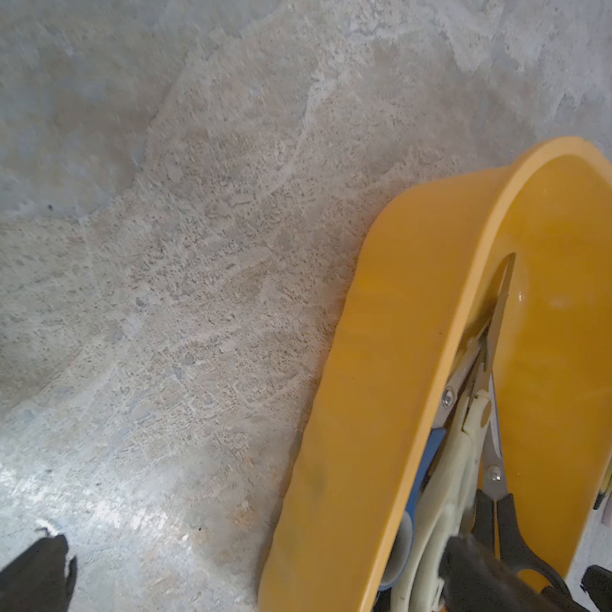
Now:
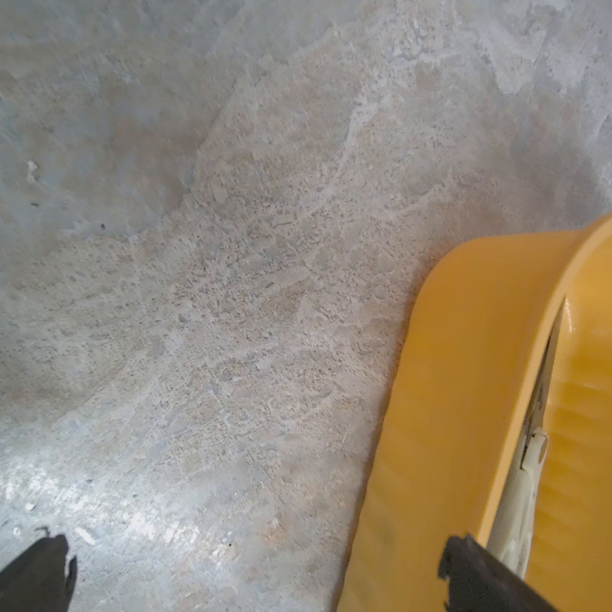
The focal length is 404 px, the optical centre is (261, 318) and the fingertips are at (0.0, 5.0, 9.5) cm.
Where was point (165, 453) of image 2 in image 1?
[128, 440]
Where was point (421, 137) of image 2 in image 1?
[381, 115]
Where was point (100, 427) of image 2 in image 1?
[58, 416]
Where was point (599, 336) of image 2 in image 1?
[547, 304]
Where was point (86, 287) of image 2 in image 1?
[35, 271]
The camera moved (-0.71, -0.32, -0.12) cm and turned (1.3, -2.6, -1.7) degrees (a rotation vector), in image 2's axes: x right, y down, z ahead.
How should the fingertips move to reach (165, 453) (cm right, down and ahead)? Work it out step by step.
Same point in image 1: (128, 440)
Lens distortion: small
Without the rotation = (128, 440) rotated by (-1.3, 2.6, 1.7) degrees = (144, 445)
Disparity in x = 144 - 165 = -21 px
Pixels from centre = 144 - 261 = -117 px
Depth = (focal length · move right - pixels from centre · move ahead) / disparity = (404 · (-0.71) - (-117) · (-0.12)) / (-21) = (-286.84 - 14.04) / (-21) = -300.88 / (-21) = 14.3 cm
Right of the camera ≈ -3.4 cm
Down from the camera ≈ 4.5 cm
Offset = (right, down, depth) - fingertips = (-3.4, 4.5, 14.3) - (0.0, 5.0, 9.5) = (-3.4, -0.5, 4.8) cm
Would closing now pinch that exact spot? no
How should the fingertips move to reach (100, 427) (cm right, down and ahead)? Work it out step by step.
Same point in image 1: (58, 416)
Lens distortion: small
Without the rotation = (58, 416) rotated by (-1.3, 2.6, 1.7) degrees = (77, 418)
Disparity in x = 77 - 100 = -23 px
Pixels from centre = 77 - 261 = -184 px
Depth = (focal length · move right - pixels from centre · move ahead) / disparity = (404 · (-0.71) - (-184) · (-0.12)) / (-23) = (-286.84 - 22.08) / (-23) = -308.92 / (-23) = 13.4 cm
Right of the camera ≈ -5.3 cm
Down from the camera ≈ 3.4 cm
Offset = (right, down, depth) - fingertips = (-5.3, 3.4, 13.4) - (0.0, 5.0, 9.5) = (-5.3, -1.6, 3.9) cm
Would closing now pinch that exact spot? no
